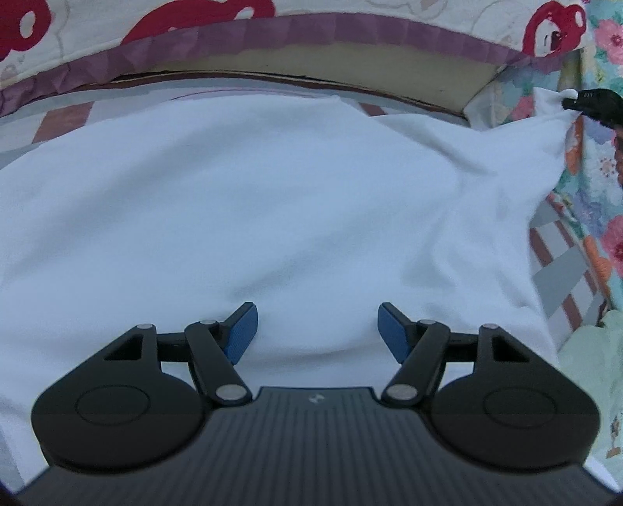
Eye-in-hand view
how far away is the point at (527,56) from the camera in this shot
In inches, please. 15.2
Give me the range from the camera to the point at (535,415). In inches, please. 1.6
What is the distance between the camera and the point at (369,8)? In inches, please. 11.9
